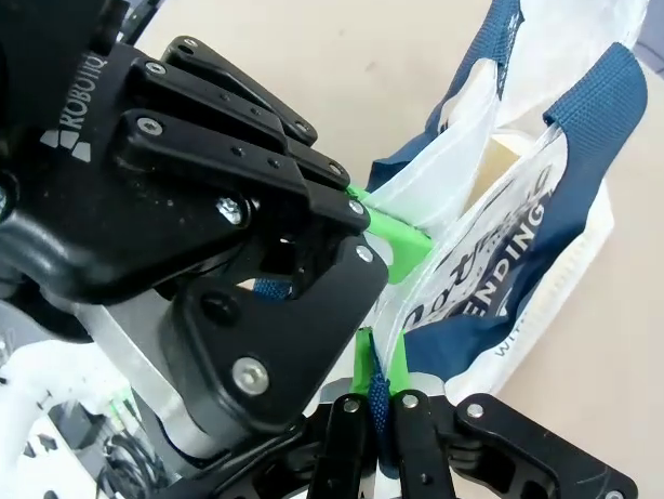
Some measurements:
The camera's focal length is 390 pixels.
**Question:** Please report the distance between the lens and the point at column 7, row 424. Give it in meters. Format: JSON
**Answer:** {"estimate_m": 0.364}

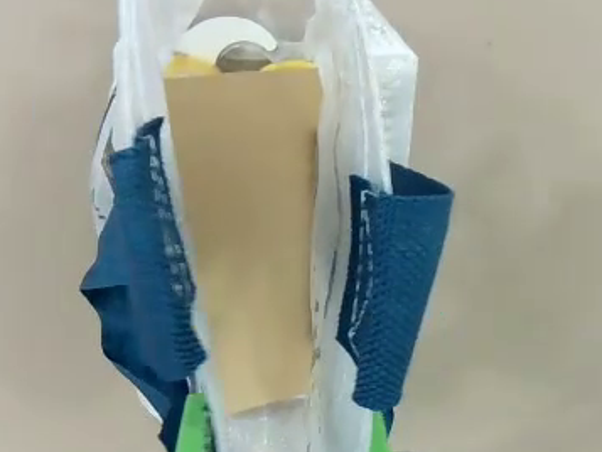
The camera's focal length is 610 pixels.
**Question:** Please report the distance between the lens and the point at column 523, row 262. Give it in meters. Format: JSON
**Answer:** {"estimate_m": 0.416}

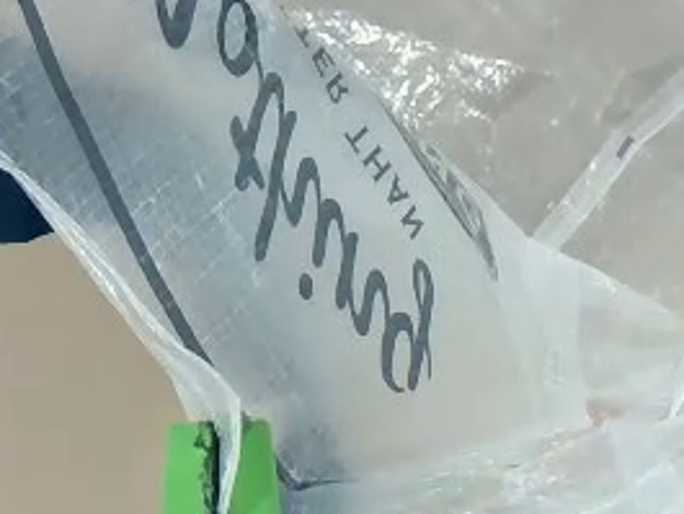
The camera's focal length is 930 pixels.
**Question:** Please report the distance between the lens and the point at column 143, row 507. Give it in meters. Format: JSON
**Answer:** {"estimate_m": 0.393}

